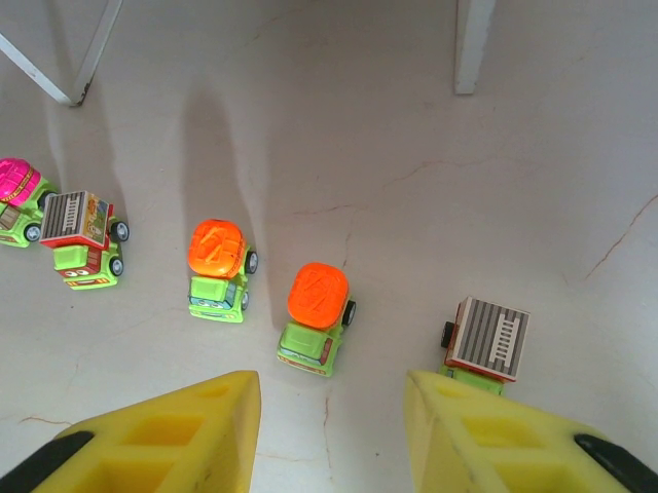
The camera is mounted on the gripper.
Prompt: In the camera's image, would moving the orange-topped car @ (x=321, y=307) straight to the left head it toward the white shelf leg @ (x=478, y=17)?
Response: no

Prompt: Would the claim 'the orange-topped car @ (x=321, y=307) sits to the left of the white shelf leg @ (x=478, y=17) from the camera's view' be a mistake?
Response: no

Prompt: If this photo were flipped upside down, would the white shelf leg @ (x=478, y=17) appear below the orange-topped car @ (x=321, y=307)?
Response: yes

